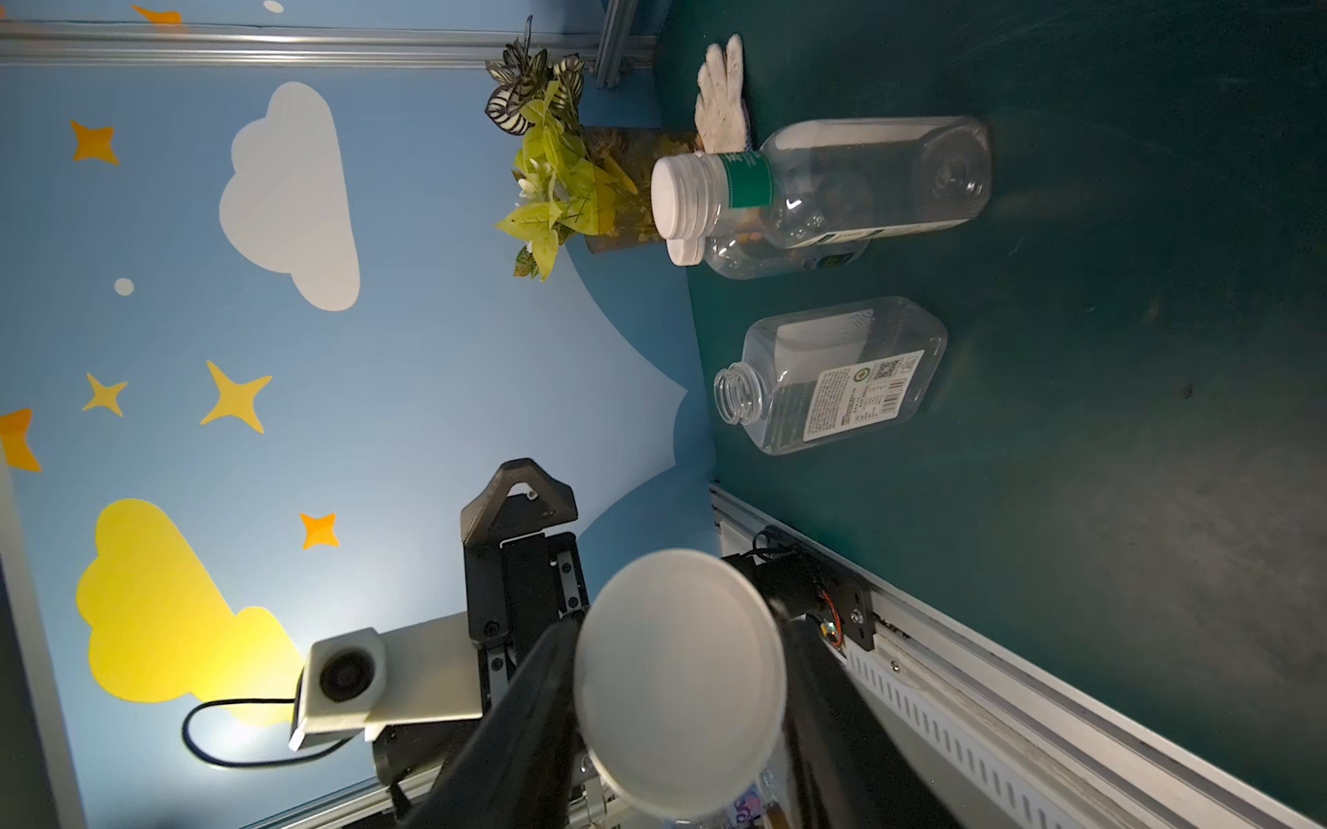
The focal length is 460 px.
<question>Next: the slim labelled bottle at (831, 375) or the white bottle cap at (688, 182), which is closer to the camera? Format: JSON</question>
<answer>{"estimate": "white bottle cap"}</answer>
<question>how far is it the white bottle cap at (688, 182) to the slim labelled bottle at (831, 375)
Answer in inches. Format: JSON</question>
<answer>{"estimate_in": 6.1}</answer>
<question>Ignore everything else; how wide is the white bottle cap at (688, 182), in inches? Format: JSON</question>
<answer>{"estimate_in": 1.6}</answer>
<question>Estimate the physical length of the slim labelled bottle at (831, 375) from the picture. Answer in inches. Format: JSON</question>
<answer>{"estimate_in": 6.5}</answer>
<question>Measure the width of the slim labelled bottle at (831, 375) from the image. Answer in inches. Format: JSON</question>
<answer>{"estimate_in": 3.8}</answer>
